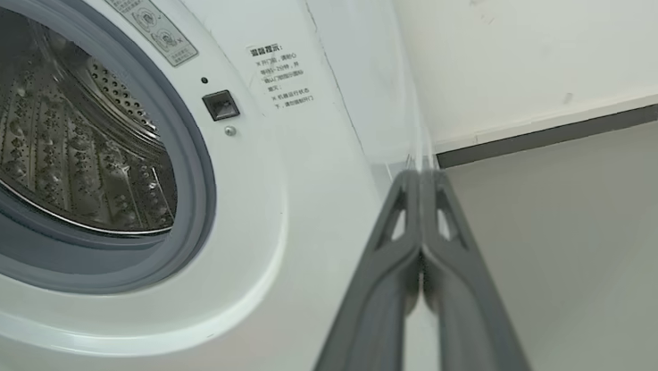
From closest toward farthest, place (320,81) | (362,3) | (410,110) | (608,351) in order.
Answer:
1. (320,81)
2. (362,3)
3. (608,351)
4. (410,110)

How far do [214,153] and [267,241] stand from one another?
102 millimetres

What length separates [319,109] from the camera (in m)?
0.336

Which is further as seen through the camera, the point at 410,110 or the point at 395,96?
the point at 410,110

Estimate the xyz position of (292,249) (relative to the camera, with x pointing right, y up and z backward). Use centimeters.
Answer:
(-3.2, -5.8, -42.4)

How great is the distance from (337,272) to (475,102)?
0.662m

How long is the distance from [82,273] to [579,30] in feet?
2.999

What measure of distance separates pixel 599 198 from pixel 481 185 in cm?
25.2

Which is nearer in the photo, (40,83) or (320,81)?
(320,81)

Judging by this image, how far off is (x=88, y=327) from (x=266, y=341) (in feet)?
0.722

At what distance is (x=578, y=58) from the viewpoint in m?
0.838

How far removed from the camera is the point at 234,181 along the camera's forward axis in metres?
0.416

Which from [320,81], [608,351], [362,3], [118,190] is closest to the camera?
[320,81]

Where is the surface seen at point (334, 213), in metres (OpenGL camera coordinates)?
(0.006, -0.024, -0.392)

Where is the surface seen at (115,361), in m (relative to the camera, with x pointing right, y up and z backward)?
(-0.246, -0.205, -0.578)

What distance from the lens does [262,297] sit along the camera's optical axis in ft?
1.539

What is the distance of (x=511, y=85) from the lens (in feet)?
2.970

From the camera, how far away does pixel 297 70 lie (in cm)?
32.0

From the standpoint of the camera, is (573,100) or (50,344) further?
(573,100)

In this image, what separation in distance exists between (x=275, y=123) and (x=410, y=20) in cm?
63.9

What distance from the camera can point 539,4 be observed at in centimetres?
80.2

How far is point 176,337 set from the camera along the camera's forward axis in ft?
1.808

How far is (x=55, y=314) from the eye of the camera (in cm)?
57.4
